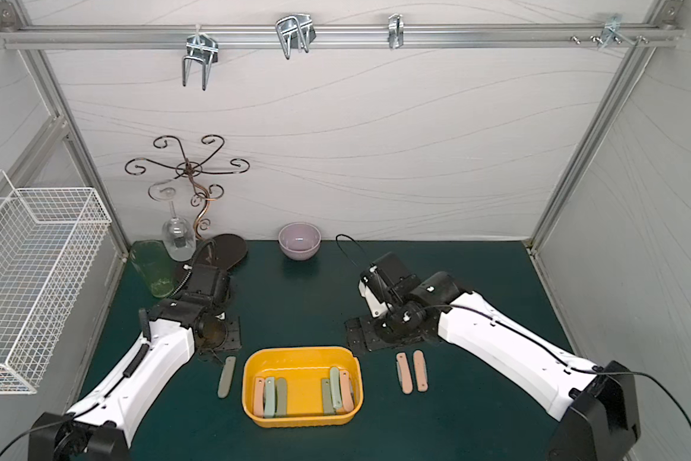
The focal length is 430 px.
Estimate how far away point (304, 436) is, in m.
0.895
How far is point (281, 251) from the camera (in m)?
1.173
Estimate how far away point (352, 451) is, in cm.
89.2
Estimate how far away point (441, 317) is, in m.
0.572
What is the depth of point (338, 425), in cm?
89.2
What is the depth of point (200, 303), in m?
0.639
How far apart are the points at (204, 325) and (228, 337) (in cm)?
17.0
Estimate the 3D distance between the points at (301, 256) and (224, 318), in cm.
41.5
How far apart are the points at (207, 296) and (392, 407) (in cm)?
43.8
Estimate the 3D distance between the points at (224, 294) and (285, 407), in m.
0.331
